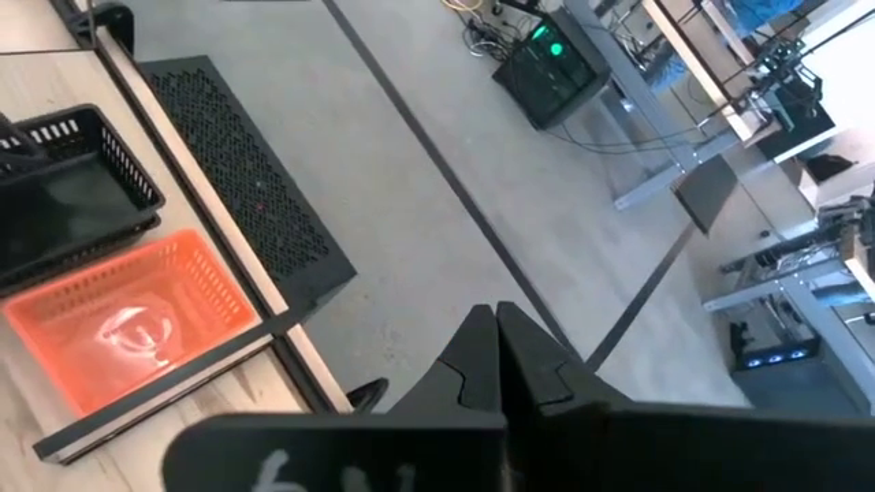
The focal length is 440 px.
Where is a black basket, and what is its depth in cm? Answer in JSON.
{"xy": [69, 178], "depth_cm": 44.6}
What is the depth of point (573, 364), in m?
0.07
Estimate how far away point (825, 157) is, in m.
4.53
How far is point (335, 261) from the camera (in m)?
0.94
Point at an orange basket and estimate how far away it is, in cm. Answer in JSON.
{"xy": [130, 328], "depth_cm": 42.2}
